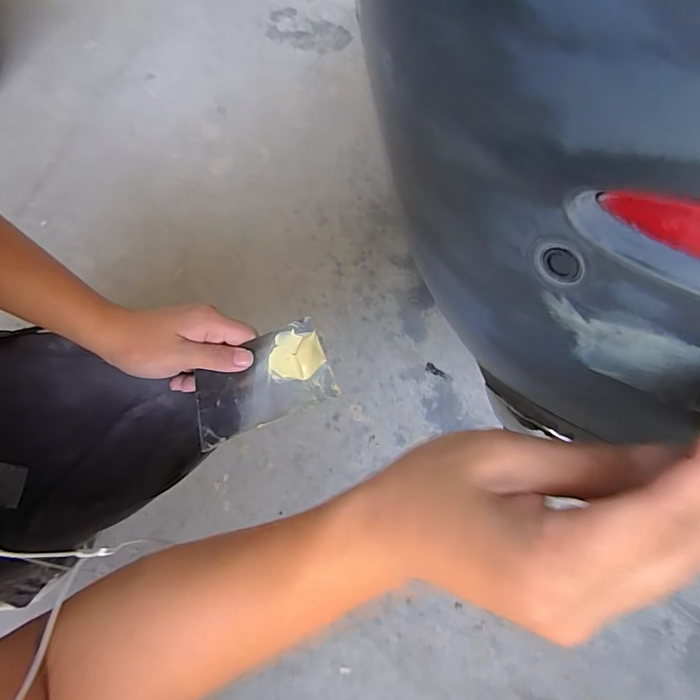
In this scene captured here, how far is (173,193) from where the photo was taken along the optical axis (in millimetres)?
985

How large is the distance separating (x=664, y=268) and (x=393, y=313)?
651mm

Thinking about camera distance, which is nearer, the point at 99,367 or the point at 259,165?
the point at 99,367

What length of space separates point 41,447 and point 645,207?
1.396 ft

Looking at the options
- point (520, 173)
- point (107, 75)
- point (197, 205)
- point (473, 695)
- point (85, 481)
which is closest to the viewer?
point (520, 173)

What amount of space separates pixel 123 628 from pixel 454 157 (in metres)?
0.281

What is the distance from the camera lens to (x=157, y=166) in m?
1.034

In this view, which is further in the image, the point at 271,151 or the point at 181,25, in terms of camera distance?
the point at 181,25

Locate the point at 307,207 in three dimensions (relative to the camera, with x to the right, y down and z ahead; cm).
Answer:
(-8.7, -28.6, 94.7)

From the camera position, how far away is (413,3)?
18.7 centimetres

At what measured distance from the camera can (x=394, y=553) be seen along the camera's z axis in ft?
0.631

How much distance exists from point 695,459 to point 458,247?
13.3 cm

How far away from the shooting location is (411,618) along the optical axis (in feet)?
1.873

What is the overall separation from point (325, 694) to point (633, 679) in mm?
345

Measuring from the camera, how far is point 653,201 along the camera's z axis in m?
0.153

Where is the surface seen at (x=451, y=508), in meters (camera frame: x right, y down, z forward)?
(0.038, 0.060, 0.175)

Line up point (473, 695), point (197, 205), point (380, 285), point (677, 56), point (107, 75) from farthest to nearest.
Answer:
point (107, 75), point (197, 205), point (380, 285), point (473, 695), point (677, 56)

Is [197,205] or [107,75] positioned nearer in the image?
[197,205]

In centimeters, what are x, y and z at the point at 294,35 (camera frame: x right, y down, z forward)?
(-15.3, -86.7, 130.3)

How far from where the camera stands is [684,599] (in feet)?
1.843

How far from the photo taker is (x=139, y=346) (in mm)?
372

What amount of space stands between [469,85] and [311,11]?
1478 mm

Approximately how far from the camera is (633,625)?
54.9cm
